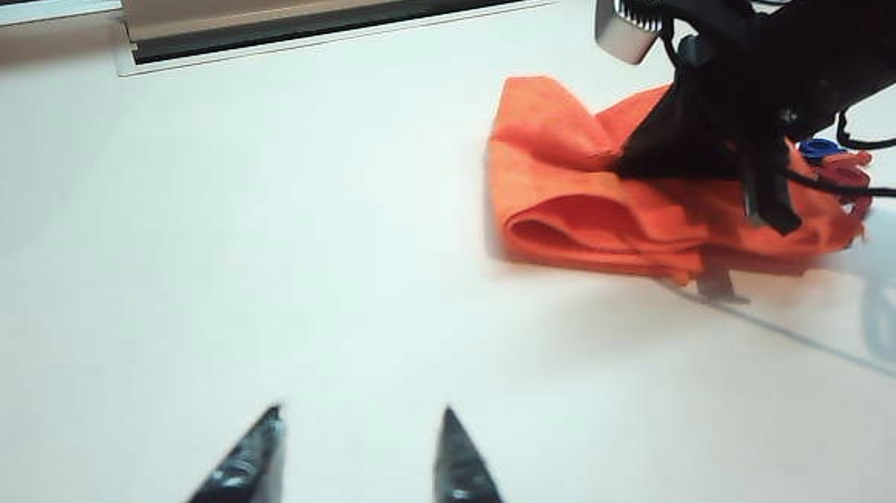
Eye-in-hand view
Which direction, left or right, aligns the end effector with the orange cloth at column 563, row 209?

right

Please tell me the depth of the orange cloth as seen from the camera.

14.0 inches

